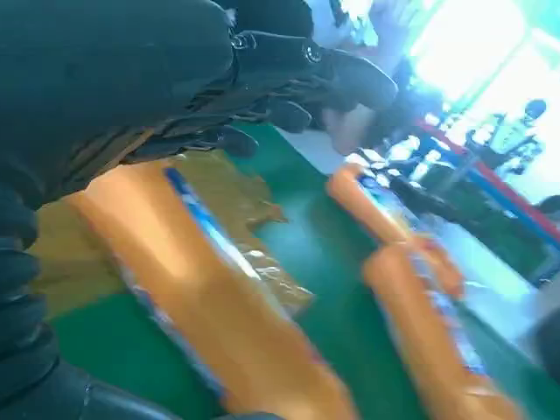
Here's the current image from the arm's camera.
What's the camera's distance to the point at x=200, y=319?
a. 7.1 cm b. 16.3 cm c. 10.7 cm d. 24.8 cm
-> d
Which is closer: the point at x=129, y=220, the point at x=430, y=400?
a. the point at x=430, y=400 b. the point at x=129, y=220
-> b
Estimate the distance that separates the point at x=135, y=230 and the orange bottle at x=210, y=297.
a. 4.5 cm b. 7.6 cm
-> b
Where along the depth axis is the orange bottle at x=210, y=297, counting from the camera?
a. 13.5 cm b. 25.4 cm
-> b
